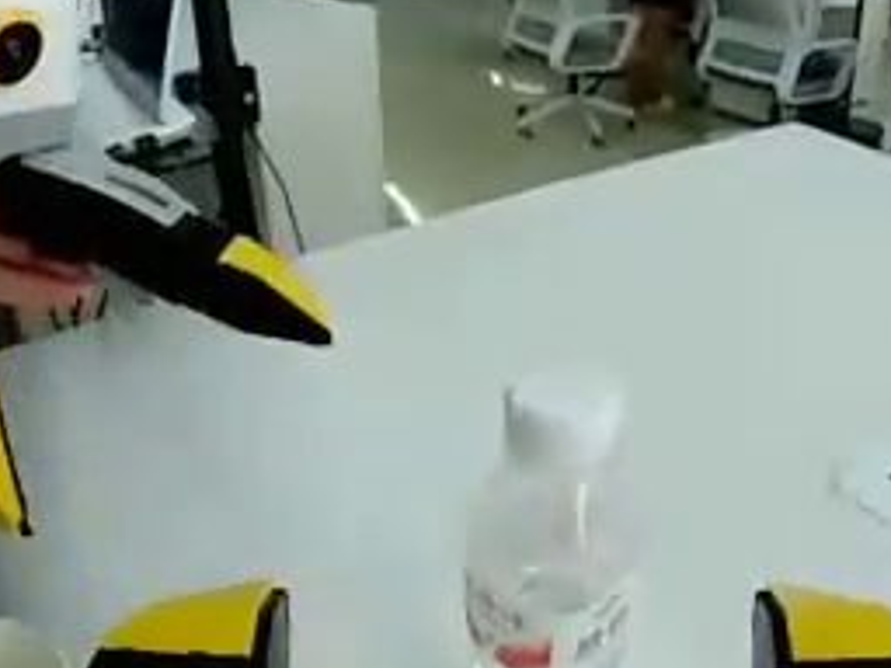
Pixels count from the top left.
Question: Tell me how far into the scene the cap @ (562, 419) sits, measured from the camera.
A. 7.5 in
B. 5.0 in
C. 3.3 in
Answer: A

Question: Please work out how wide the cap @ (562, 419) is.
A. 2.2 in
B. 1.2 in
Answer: B

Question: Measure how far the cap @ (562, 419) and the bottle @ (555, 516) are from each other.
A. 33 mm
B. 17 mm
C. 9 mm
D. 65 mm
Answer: A

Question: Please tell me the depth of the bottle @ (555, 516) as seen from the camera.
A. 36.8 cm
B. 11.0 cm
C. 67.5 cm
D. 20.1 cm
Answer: D

